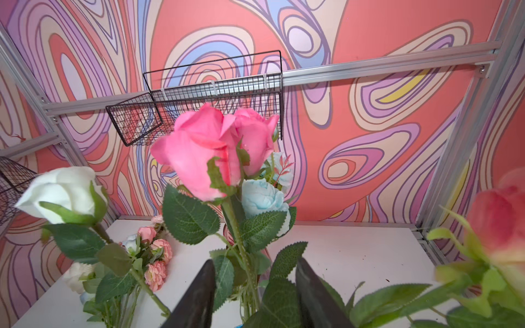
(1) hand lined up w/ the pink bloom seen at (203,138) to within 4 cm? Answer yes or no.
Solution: no
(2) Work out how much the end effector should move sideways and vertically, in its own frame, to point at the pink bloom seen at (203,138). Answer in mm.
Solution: Go 26 mm to the left and 52 mm up.
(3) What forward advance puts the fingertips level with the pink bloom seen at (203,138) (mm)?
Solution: About 39 mm along the axis.
